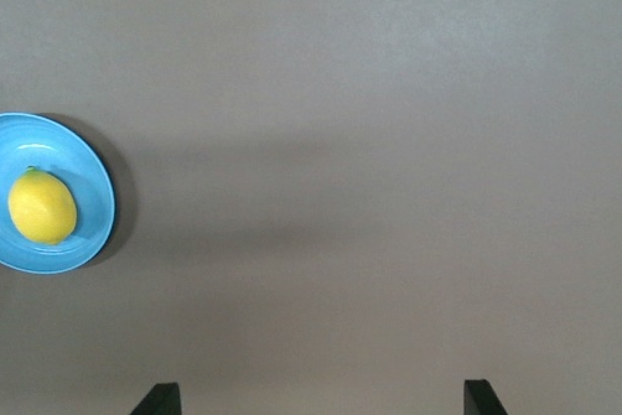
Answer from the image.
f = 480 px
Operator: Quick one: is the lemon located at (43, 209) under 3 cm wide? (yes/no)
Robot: No.
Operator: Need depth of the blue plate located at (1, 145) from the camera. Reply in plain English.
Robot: It's 56.4 cm away.
